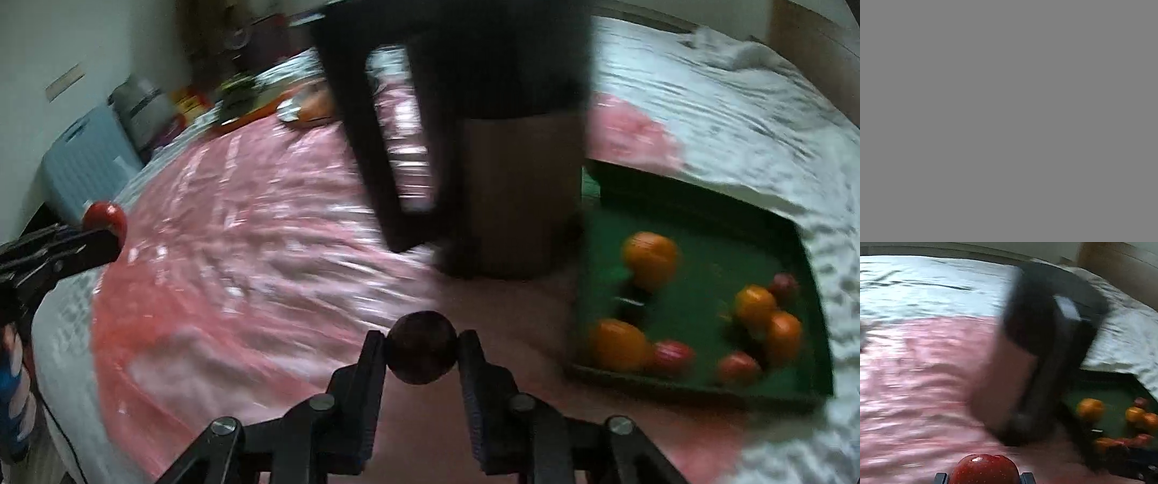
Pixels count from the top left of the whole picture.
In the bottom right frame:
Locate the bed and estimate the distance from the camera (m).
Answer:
(906, 277), 0.888 m

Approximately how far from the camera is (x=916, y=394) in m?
0.348

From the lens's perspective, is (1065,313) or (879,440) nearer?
(1065,313)

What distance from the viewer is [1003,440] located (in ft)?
1.121

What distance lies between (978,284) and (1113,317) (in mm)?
629

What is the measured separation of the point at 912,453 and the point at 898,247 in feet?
6.129

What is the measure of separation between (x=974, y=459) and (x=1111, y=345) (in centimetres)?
78.7

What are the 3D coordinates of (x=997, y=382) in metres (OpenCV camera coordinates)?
(-0.015, 0.025, 0.328)

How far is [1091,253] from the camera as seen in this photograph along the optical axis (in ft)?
5.708

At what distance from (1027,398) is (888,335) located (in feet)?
1.086

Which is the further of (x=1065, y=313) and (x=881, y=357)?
(x=881, y=357)

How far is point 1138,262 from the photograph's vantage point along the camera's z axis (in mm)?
1397

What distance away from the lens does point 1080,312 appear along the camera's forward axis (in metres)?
0.218

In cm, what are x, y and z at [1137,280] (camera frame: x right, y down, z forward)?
(82.0, -56.3, 141.6)

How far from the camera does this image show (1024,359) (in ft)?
0.944

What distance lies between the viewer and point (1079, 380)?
53.7 centimetres

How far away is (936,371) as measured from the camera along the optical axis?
411 millimetres

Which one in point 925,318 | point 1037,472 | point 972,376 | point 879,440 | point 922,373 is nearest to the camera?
point 879,440
